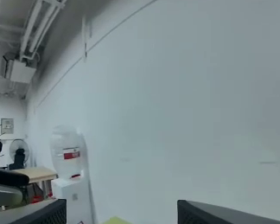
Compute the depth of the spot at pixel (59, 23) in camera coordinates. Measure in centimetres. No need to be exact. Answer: 192 cm.
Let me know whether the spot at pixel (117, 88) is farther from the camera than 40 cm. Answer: Yes.
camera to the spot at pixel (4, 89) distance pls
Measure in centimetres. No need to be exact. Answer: 287 cm.
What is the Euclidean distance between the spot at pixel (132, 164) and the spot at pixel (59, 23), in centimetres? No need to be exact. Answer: 263 cm.
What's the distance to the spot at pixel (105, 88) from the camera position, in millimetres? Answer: 1029 mm.
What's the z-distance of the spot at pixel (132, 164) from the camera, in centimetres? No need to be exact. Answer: 78 cm.
